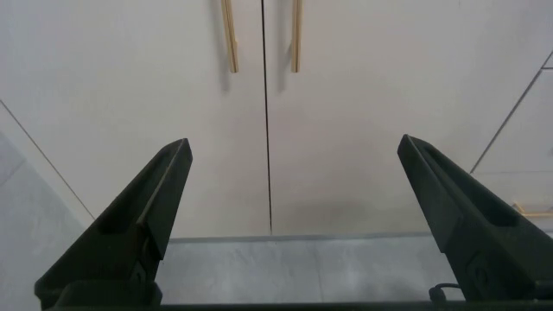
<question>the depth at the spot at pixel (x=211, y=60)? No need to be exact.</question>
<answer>about 0.36 meters</answer>
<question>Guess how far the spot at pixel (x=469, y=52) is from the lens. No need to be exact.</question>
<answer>about 0.36 meters</answer>
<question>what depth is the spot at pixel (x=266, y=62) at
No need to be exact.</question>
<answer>about 0.36 meters</answer>
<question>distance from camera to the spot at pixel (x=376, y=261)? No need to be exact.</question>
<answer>about 0.76 meters</answer>
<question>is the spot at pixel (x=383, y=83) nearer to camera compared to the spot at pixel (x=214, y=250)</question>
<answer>yes</answer>
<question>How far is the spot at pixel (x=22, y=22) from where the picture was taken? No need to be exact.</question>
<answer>about 0.32 meters</answer>
